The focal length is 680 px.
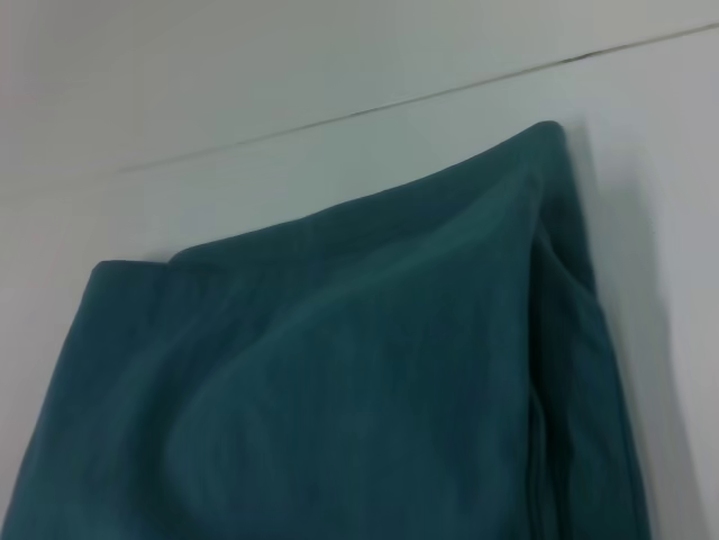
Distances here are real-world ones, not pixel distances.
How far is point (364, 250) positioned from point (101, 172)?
235 mm

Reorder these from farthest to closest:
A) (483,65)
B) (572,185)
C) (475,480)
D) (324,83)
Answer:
(324,83)
(483,65)
(572,185)
(475,480)

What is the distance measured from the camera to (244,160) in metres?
0.379

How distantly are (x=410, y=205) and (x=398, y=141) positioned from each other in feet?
0.146

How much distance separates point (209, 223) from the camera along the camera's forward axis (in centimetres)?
37.2

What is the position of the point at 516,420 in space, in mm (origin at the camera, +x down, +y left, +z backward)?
(45, -46, -208)

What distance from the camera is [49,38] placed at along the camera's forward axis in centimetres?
57.4

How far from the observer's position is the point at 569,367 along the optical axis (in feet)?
0.715

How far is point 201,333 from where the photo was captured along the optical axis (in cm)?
30.9

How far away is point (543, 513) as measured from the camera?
19.9 centimetres

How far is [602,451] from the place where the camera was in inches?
8.09

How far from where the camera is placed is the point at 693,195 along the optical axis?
24.4 centimetres

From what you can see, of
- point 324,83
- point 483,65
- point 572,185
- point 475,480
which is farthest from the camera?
point 324,83

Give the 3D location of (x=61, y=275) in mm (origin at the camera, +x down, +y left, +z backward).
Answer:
(1, 188, -422)

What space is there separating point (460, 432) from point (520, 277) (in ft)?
0.183

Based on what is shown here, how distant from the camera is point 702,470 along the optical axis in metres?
0.207

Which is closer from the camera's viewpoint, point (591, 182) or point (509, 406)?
point (509, 406)

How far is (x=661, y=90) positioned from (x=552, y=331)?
114mm

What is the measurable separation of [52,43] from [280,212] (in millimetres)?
347

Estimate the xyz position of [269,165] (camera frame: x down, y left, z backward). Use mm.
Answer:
(-58, 52, -367)

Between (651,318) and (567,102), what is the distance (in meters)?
0.103

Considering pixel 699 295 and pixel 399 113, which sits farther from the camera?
pixel 399 113
